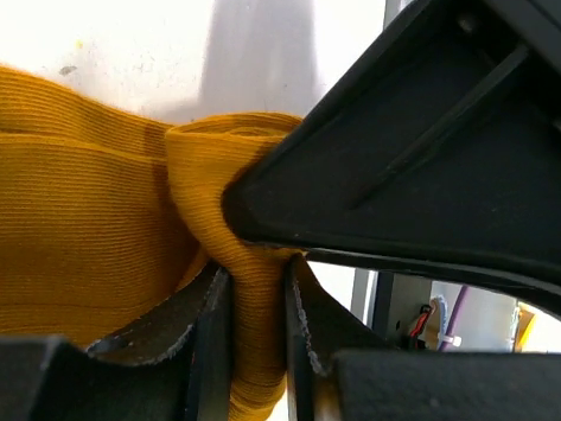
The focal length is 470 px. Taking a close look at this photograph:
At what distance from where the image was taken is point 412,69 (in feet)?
0.355

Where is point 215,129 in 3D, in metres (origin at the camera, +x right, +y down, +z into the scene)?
(-0.018, -0.023, 0.129)

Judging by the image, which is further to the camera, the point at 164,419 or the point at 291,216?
the point at 291,216

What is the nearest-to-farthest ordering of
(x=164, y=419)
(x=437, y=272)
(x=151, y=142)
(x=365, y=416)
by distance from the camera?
(x=365, y=416)
(x=164, y=419)
(x=437, y=272)
(x=151, y=142)

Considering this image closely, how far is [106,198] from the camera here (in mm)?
118

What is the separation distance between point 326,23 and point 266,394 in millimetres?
148

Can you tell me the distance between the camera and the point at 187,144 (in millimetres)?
121

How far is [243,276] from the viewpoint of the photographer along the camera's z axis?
0.401 feet

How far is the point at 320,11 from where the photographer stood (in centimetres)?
19.1

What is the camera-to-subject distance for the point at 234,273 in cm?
12.1

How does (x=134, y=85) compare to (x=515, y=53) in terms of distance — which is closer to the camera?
(x=515, y=53)

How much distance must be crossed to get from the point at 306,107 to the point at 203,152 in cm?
8.4

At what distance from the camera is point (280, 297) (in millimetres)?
125

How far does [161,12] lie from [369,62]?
0.211 ft

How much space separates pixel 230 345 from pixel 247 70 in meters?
0.095

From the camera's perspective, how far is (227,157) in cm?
11.9

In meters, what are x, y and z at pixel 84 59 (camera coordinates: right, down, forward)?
(-0.049, -0.038, 0.115)

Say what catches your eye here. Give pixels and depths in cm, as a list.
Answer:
- mustard sock [33, 212]: 10.4 cm
